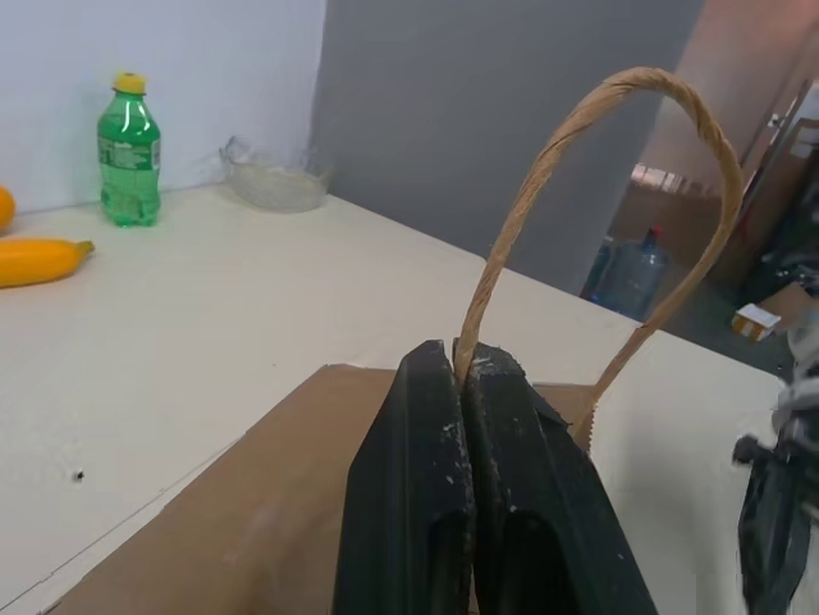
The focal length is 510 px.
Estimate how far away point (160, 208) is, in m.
0.647
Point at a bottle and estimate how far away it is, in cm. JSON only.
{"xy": [126, 128], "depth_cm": 52.7}
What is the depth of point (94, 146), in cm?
58.5
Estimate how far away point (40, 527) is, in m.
0.257
